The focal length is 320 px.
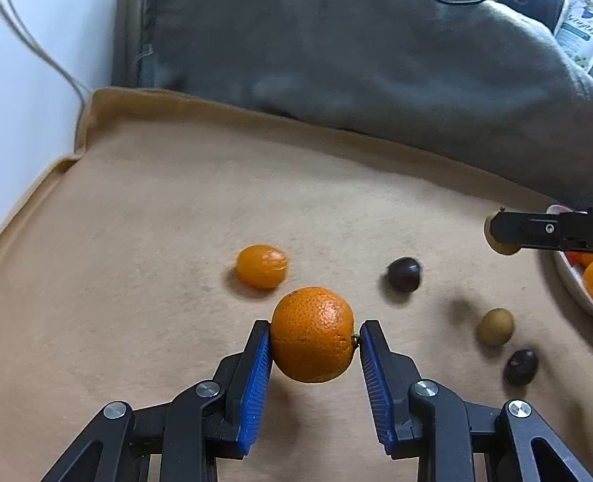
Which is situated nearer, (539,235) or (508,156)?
(539,235)

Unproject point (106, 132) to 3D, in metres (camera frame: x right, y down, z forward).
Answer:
(-0.164, -0.093, 0.225)

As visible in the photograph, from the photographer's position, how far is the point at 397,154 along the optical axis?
0.285 meters

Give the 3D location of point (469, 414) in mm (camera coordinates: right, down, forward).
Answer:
(45, 46, 65)

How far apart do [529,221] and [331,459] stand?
158 millimetres

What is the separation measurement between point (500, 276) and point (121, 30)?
1.295 ft

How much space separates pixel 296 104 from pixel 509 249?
20.6 cm

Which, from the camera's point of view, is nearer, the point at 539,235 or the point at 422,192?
the point at 539,235

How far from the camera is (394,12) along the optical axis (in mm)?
196

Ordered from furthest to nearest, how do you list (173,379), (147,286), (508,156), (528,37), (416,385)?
(508,156) → (528,37) → (147,286) → (173,379) → (416,385)

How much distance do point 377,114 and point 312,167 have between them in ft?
0.250

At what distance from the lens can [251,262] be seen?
16.4 cm

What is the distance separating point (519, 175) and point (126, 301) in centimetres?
38.5

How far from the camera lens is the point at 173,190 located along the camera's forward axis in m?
0.205

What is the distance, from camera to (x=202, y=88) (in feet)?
0.845

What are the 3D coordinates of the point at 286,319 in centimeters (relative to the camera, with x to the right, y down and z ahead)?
(-0.4, 2.7, 10.6)

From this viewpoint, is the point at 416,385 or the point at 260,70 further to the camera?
the point at 260,70

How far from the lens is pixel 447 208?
0.854 feet

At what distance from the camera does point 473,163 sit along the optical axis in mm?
284

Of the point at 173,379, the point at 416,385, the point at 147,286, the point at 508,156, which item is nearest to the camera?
the point at 416,385

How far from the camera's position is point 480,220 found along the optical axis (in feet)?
0.859

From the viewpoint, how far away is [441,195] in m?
0.272

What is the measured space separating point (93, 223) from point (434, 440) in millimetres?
206
